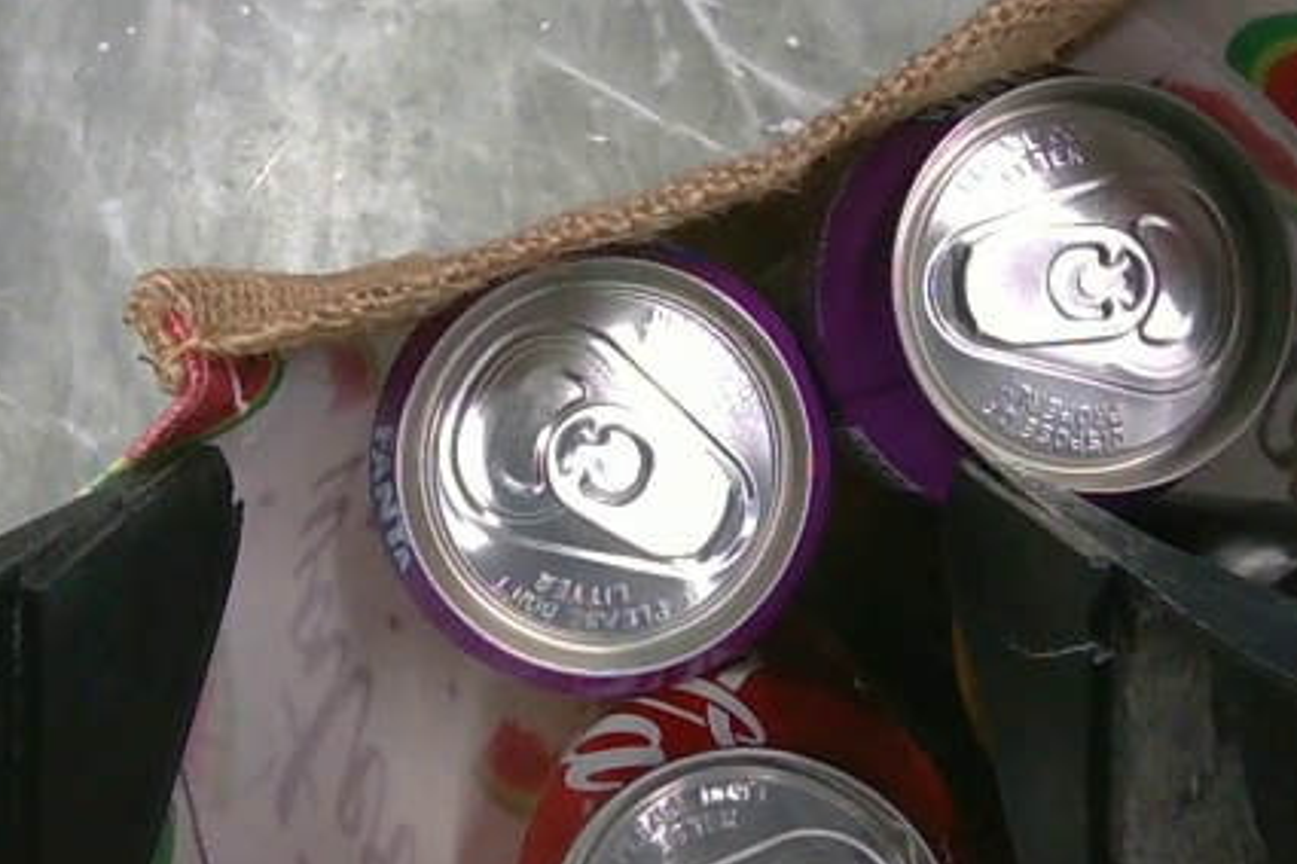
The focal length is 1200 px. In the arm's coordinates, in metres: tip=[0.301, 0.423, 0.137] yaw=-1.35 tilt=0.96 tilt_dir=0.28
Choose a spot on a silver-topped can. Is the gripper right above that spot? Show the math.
Silver-topped can: at (599, 441)
Spot straight below the gripper: (613, 460)
Gap right in the image: about -0.002 m
Gap up in the image: about 0.002 m
Image right, in the arm's axes = (cos(yaw), sin(yaw)) = (cos(-1.35), sin(-1.35)) = (0.219, -0.976)
Image up, in the arm's axes = (-sin(yaw), cos(yaw)) = (0.976, 0.219)
Move = gap right * image right + gap up * image up = -0.002 * (0.219, -0.976) + 0.002 * (0.976, 0.219) = (0.002, 0.002) m
New position = tip + move = (0.301, 0.423) + (0.002, 0.002) = (0.303, 0.425) m
Distance to move = sqrt(0.002^2 + 0.002^2) = 0.003 m
Lined up (within 0.02 m)? 0.003 < 0.02, so yes
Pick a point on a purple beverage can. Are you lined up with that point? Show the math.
Purple beverage can: at (1054, 282)
Spot straight below the gripper: (613, 460)
Gap right in the image: about 0.056 m
Gap up in the image: about 0.023 m
Image right, in the arm's axes = (cos(yaw), sin(yaw)) = (cos(-1.35), sin(-1.35)) = (0.219, -0.976)
Image up, in the arm's axes = (-sin(yaw), cos(yaw)) = (0.976, 0.219)
Move = gap right * image right + gap up * image up = 0.056 * (0.219, -0.976) + 0.023 * (0.976, 0.219) = (0.035, -0.050) m
New position = tip + move = (0.301, 0.423) + (0.035, -0.050) = (0.336, 0.373) m
Distance to move = sqrt(0.035^2 + (-0.050)^2) = 0.061 m
Lined up (within 0.02 m)? 0.061 >= 0.02, so no
